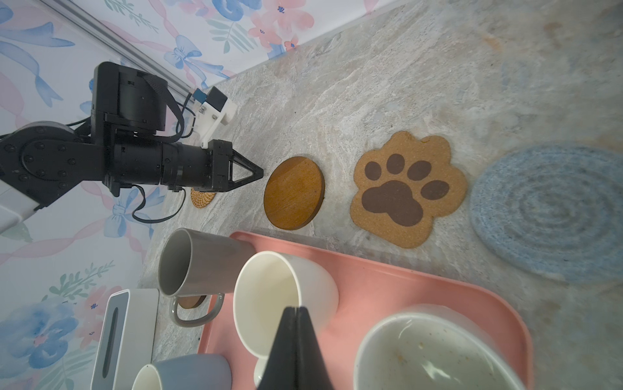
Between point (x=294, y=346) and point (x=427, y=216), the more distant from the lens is point (x=427, y=216).
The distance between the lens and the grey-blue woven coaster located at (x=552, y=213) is seventeen centimetres.
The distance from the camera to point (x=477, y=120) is twenty-three centimetres.
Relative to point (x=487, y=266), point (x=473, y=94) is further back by four centimetres.
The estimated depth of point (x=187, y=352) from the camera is forty centimetres.
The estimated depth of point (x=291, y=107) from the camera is forty centimetres.
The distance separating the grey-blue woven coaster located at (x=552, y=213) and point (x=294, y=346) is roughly twenty-three centimetres.
